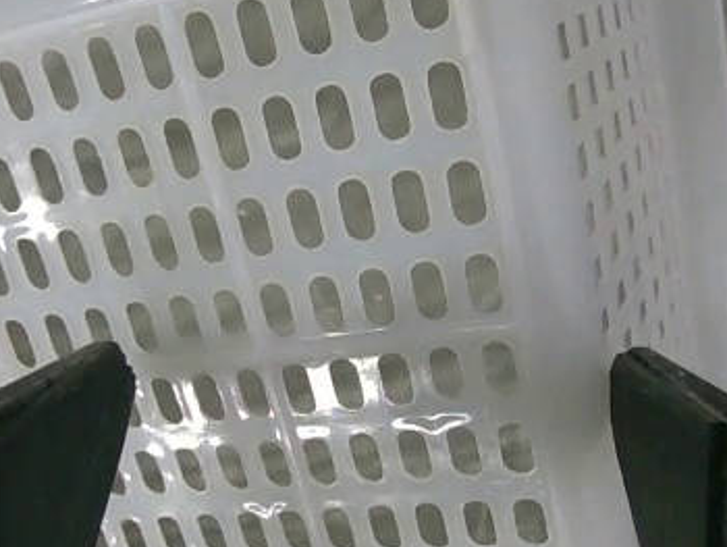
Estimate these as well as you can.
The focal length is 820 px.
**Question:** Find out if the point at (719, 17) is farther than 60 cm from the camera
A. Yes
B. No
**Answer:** B.

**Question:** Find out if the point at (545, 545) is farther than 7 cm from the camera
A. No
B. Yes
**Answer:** B.

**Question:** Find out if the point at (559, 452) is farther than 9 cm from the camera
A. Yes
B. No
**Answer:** A.

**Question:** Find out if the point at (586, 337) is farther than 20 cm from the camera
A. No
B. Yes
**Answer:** A.

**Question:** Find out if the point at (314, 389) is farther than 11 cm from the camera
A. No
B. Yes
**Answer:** B.

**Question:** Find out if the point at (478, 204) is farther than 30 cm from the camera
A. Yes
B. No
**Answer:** B.

